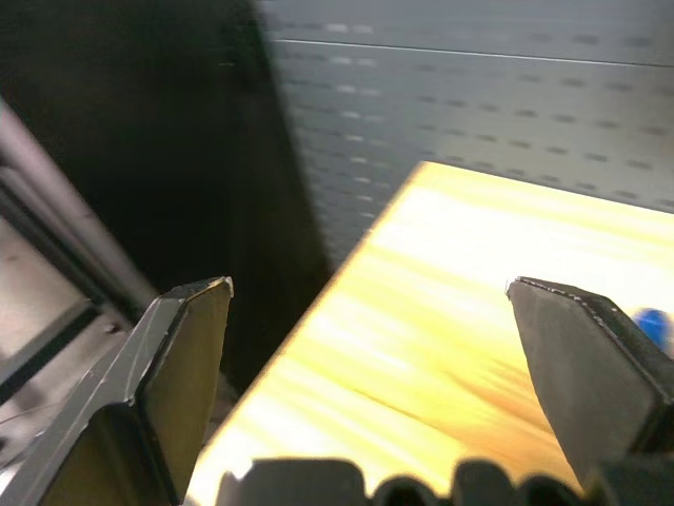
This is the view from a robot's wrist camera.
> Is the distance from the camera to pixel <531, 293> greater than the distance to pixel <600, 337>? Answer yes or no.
Yes.
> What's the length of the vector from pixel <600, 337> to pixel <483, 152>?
297 mm.
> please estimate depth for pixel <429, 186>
354 mm.
